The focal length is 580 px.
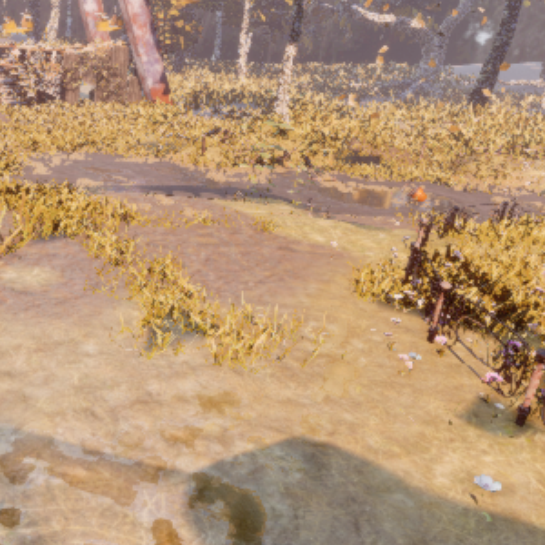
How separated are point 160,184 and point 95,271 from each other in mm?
9798

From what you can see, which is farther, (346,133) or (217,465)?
(346,133)

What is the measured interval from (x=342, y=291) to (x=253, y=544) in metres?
6.19

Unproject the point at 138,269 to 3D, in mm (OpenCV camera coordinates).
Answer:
(-2408, -47, 10093)

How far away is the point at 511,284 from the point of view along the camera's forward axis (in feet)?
40.3

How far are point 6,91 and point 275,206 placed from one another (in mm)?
19410

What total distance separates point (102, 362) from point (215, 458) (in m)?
2.15

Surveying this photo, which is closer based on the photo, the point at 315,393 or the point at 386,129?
the point at 315,393

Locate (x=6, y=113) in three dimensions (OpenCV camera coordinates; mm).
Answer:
(-12962, -7764, 26386)

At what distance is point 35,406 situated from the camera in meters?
6.00

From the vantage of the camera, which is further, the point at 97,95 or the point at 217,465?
the point at 97,95

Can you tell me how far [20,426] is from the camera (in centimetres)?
569

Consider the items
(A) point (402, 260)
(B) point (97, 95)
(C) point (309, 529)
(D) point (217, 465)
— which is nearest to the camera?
(C) point (309, 529)

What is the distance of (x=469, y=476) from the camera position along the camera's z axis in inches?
252

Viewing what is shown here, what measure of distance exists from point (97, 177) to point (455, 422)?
14.9 m

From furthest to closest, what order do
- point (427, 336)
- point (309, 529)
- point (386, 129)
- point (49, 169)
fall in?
1. point (386, 129)
2. point (49, 169)
3. point (427, 336)
4. point (309, 529)

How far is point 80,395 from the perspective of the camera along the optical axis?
631cm

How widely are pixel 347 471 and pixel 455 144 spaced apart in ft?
81.8

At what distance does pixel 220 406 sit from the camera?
676 cm

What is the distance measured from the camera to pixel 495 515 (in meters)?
5.93

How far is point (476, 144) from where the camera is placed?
2793 centimetres

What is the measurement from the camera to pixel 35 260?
973cm

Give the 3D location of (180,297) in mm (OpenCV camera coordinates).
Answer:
(-1400, 366, 8549)
